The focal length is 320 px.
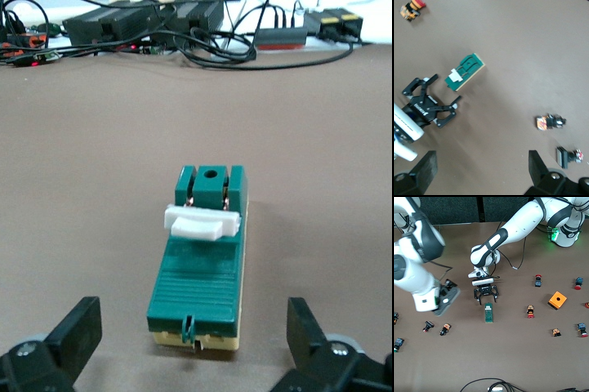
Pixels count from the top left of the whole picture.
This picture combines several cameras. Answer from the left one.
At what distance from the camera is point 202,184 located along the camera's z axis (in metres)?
0.194

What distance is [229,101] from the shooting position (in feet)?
1.321

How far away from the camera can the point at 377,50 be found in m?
0.495

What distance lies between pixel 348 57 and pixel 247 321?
473 mm

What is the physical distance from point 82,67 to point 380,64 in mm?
494

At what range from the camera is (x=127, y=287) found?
20.0 centimetres

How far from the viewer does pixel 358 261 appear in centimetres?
19.1

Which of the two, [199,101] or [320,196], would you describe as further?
[199,101]

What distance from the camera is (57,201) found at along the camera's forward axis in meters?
0.280

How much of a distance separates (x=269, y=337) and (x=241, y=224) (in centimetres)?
6.3

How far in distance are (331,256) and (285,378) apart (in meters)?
0.130

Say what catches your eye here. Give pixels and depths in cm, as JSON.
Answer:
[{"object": "load switch", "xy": [202, 270], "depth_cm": 16.7}]

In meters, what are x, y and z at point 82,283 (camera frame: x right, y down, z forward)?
(-0.073, 0.056, 0.207)

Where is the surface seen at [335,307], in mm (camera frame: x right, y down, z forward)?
(78, 62, 169)

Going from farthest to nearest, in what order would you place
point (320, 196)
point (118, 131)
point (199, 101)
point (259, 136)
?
point (199, 101) > point (118, 131) > point (259, 136) > point (320, 196)

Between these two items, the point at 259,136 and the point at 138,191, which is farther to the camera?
the point at 259,136

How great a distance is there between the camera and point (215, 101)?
15.93 inches

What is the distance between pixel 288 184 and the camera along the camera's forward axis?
0.259 meters
